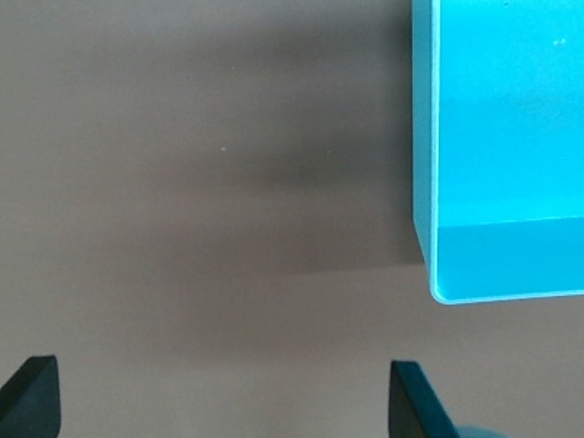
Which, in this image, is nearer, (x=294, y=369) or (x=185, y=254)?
(x=185, y=254)

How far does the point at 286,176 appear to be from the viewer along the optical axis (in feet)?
1.554

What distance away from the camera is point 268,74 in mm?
437

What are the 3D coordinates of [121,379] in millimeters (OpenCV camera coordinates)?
(-169, 158, 562)

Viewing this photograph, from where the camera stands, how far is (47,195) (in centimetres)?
47.7

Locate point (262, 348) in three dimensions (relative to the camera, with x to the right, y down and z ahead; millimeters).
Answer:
(-29, 123, 548)

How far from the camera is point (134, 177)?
18.57 inches

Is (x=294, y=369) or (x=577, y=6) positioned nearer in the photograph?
(x=577, y=6)

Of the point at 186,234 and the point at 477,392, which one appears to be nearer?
the point at 186,234

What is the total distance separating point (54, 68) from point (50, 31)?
0.030 metres

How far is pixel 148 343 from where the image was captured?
54.4 cm

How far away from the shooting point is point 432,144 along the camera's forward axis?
0.363 m

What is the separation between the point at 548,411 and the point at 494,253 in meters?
0.232

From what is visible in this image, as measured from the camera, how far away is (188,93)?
442 mm

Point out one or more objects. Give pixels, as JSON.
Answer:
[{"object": "box", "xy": [423, 112]}]

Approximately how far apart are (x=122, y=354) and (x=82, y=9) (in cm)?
32.3

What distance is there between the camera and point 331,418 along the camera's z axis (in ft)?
1.921

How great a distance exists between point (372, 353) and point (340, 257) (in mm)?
109
